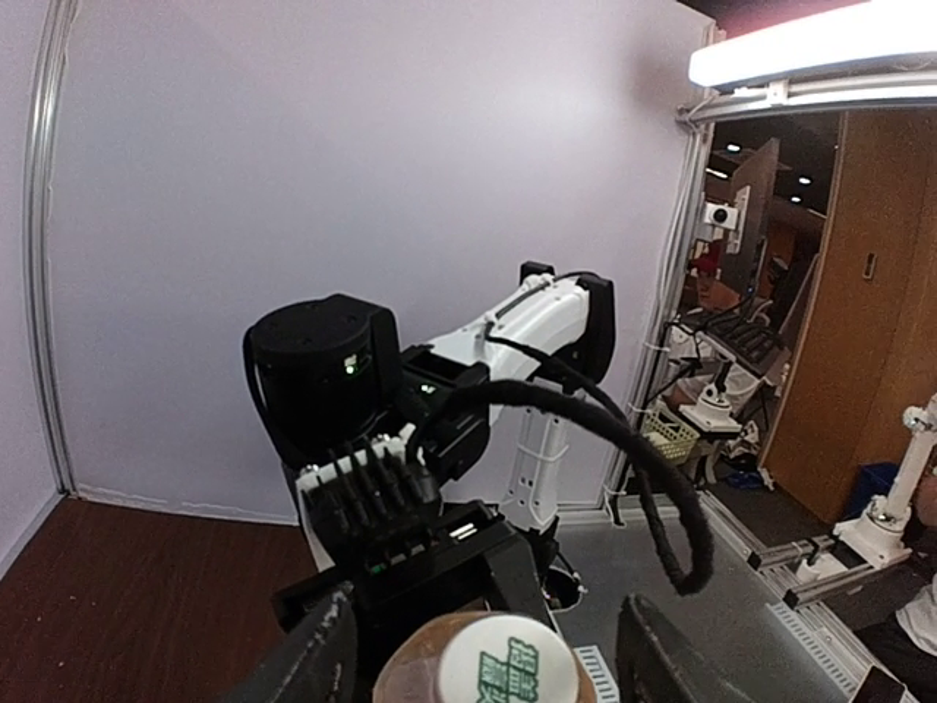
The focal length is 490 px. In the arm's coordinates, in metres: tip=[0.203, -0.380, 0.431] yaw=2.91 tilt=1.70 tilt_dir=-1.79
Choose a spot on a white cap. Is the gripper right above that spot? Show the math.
White cap: pixel (505, 658)
Going straight down, the gripper lands at: (486, 622)
Gap right in the image ≈ 0.003 m
Gap up in the image ≈ -0.012 m
Image right, in the arm's axes = (cos(yaw), sin(yaw)) = (cos(2.91), sin(2.91)) = (-0.973, 0.230)
Image up, in the arm's axes = (-sin(yaw), cos(yaw)) = (-0.230, -0.973)
Move = gap right × image right + gap up × image up = 0.003 × (-0.973, 0.230) + (-0.012) × (-0.230, -0.973) = (0.000, 0.012) m
Goal = tip + move = (0.203, -0.380) + (0.000, 0.012) = (0.203, -0.368) m
Length of the move = √(0.000² + 0.012²) = 0.012 m
Lined up (within 0.02 m)? 0.012 < 0.02, so yes
